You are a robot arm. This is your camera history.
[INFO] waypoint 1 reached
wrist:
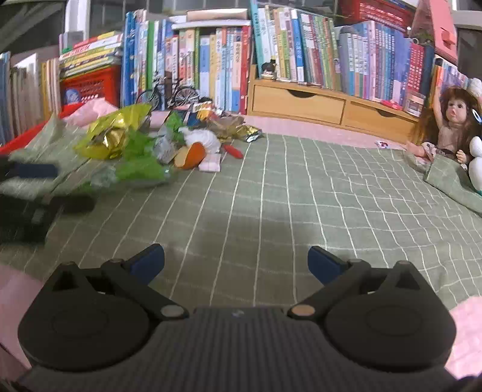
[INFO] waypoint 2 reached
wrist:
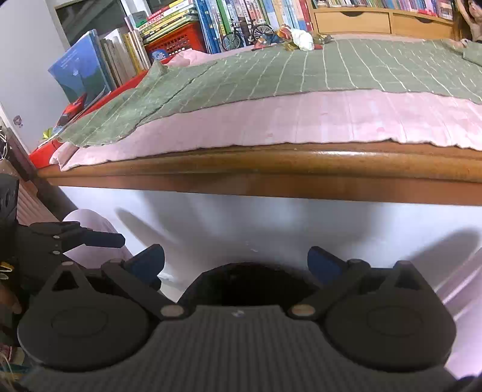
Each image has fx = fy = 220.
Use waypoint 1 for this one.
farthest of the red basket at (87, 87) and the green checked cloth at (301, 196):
the red basket
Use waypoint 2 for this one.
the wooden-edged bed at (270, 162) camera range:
17.0 cm
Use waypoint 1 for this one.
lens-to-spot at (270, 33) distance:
47.2 cm
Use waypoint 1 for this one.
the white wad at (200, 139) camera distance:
26.9 cm
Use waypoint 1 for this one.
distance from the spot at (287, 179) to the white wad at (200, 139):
12.0 cm
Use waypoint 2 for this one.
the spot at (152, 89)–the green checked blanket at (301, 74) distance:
34.8 cm
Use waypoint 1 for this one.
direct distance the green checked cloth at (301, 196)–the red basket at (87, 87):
64.6 cm
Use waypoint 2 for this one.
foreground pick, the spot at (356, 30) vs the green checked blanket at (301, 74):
the green checked blanket at (301, 74)
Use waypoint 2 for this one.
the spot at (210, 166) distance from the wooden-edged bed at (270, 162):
5.4 cm
